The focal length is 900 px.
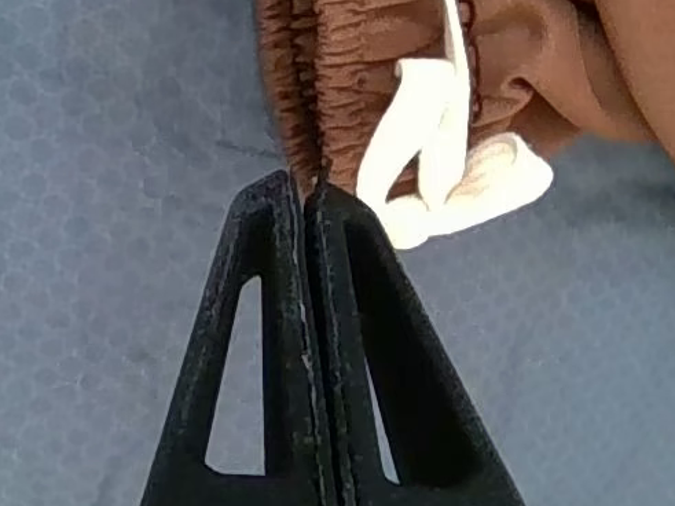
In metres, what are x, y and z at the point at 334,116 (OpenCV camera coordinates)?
(-0.001, -0.028, 0.186)

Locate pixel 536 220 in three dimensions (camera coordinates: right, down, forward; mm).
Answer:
(63, -11, 299)

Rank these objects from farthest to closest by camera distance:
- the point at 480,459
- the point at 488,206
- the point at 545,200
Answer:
the point at 545,200 > the point at 488,206 > the point at 480,459

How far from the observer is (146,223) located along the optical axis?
241 mm

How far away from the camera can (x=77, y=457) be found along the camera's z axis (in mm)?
259

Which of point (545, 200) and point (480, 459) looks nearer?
point (480, 459)

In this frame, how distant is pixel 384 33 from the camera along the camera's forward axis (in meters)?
0.18

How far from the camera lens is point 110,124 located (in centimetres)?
22.9

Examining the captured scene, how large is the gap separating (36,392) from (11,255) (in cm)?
4.3

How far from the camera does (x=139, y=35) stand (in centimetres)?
22.6

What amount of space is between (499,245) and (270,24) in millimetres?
127

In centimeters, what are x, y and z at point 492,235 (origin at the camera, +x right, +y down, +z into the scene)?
(4.8, -0.6, 29.4)

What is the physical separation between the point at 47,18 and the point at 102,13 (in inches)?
0.55

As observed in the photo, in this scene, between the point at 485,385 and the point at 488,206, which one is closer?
the point at 488,206

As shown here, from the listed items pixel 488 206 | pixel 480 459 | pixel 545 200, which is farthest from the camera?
pixel 545 200

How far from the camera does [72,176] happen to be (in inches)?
8.99

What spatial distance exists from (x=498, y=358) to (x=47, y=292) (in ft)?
0.50

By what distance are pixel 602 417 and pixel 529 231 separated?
8.6cm

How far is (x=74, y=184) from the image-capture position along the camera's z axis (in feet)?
0.75

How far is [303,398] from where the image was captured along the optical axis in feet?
0.30

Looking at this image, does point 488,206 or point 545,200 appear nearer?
point 488,206

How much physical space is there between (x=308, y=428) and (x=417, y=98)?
10.2 cm

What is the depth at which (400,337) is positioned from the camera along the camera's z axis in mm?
103
